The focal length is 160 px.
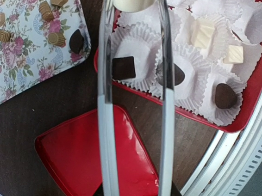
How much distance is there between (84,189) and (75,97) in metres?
0.177

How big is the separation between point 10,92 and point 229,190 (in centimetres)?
44.9

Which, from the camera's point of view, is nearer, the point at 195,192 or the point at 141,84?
the point at 141,84

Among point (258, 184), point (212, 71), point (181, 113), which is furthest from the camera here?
point (258, 184)

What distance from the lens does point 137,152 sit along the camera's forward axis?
0.223 m

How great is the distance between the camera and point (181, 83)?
7.58 inches

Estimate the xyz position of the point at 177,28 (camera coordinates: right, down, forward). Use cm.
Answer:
(5.3, -8.2, 16.6)

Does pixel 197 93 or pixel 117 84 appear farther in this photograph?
pixel 197 93

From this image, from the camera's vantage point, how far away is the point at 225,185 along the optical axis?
216mm

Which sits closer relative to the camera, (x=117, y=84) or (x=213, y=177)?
(x=117, y=84)

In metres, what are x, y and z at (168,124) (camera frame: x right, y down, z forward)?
(0.015, 0.011, 0.062)

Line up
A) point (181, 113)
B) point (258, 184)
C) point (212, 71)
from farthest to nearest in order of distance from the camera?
point (258, 184)
point (212, 71)
point (181, 113)

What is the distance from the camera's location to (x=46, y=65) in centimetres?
21.3

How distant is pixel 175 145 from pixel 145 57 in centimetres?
13.2

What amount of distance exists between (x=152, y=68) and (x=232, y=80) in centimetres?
10.6

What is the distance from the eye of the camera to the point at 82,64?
210 millimetres

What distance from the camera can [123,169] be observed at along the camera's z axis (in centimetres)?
23.1

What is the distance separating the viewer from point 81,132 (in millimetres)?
228

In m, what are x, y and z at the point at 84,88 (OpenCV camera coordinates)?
(-0.066, -0.014, 0.215)

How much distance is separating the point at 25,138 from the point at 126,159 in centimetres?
20.0

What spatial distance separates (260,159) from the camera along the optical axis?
7.83 inches

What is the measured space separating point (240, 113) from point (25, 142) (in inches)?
14.17

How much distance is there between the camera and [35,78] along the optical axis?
8.60 inches
